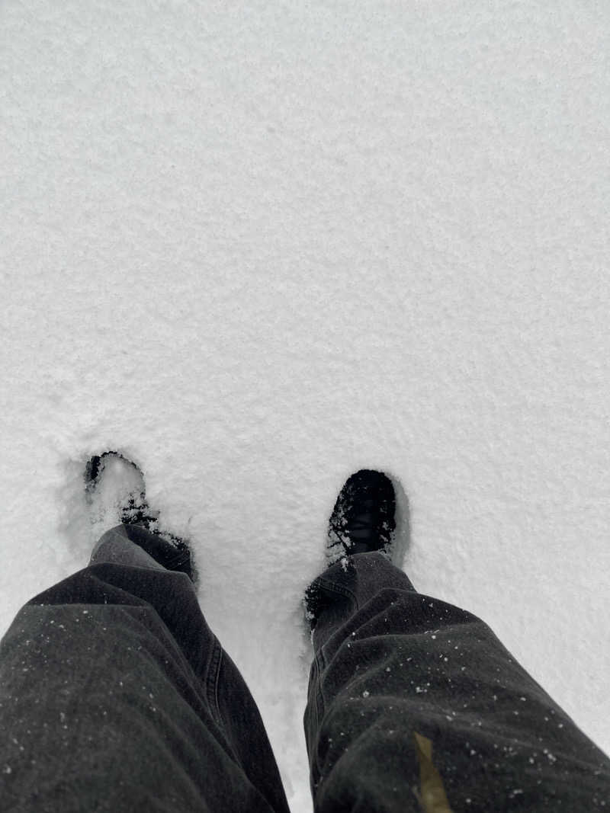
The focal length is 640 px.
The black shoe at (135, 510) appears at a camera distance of 921 mm.
